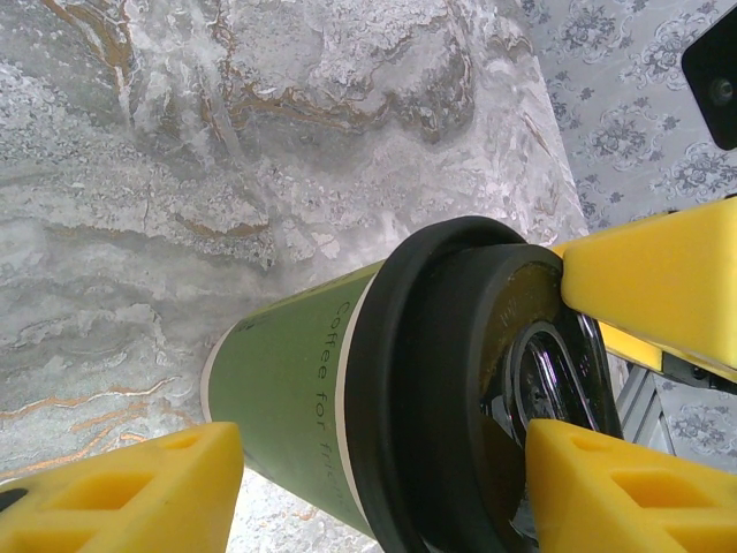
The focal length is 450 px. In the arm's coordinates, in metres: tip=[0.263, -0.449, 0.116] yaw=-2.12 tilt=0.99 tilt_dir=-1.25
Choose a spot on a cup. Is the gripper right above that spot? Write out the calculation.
Cup: pixel (289, 393)
Going straight down, the gripper lands at: (380, 447)
Gap right in the picture ≈ -0.005 m
Gap up in the picture ≈ 0.011 m
Picture right, in the arm's axes = (cos(yaw), sin(yaw)) = (cos(-2.12), sin(-2.12)) = (-0.522, -0.853)
Picture up, in the arm's axes = (-sin(yaw), cos(yaw)) = (0.853, -0.522)
Move = gap right × picture right + gap up × picture up = -0.005 × (-0.522, -0.853) + 0.011 × (0.853, -0.522) = (0.012, -0.001) m
Goal = tip + move = (0.263, -0.449) + (0.012, -0.001) = (0.275, -0.450) m
Length of the move = √(0.012² + (-0.001)²) = 0.012 m
Lined up (within 0.02 m)? 0.012 < 0.02, so yes
